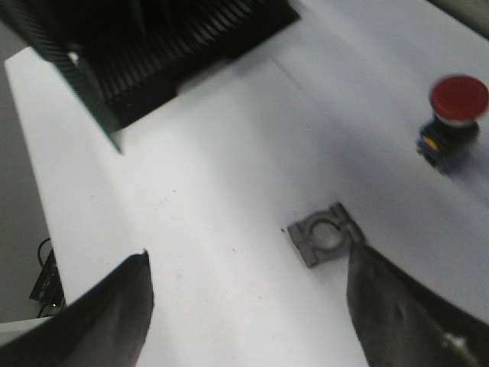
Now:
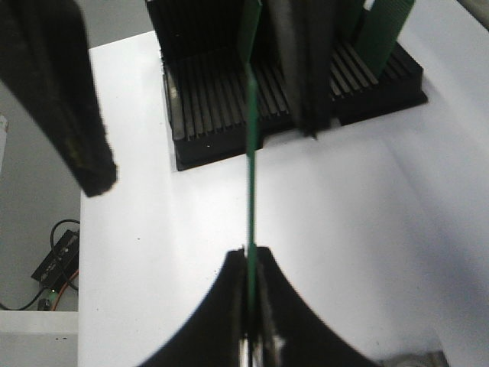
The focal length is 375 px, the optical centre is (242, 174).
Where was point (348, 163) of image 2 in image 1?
[247, 86]
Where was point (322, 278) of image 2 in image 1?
[244, 178]
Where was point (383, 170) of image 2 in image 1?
[275, 83]
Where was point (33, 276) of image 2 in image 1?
[31, 297]
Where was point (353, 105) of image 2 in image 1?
[240, 37]
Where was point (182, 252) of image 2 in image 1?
[130, 196]
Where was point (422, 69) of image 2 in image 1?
out of view
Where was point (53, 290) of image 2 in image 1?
[53, 305]
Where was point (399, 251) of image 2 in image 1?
[297, 139]
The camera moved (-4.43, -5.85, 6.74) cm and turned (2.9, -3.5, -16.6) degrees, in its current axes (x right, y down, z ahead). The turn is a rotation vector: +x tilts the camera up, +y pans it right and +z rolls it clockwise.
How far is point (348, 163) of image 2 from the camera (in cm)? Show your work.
Same point in image 1: (247, 86)
Lens distortion: small
With the camera's turn undone = (247, 86) rotated by (-2.9, 3.5, 16.6) degrees = (292, 114)
Shift in x = 292 - 348 = -56 px
Pixels from centre = 292 - 242 = 50 px
Depth = (focal length * move right - pixels from centre * move ahead) / shift = (375 * (-4.43) - 50 * 6.74) / (-56) = (-1661.25 - 337) / (-56) = -1998.25 / (-56) = 35.7 cm
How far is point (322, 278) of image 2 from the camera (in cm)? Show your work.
Same point in image 1: (244, 178)
Lens distortion: small
With the camera's turn undone = (244, 178) rotated by (-2.9, 3.5, 16.6) degrees = (263, 200)
Shift in y = 200 - 278 = -78 px
Pixels from centre = 200 - 174 = 26 px
Depth = (focal length * move down - pixels from centre * move ahead) / shift = (375 * (-5.85) - 26 * 6.74) / (-78) = (-2193.75 - 175.24) / (-78) = -2368.99 / (-78) = 30.4 cm
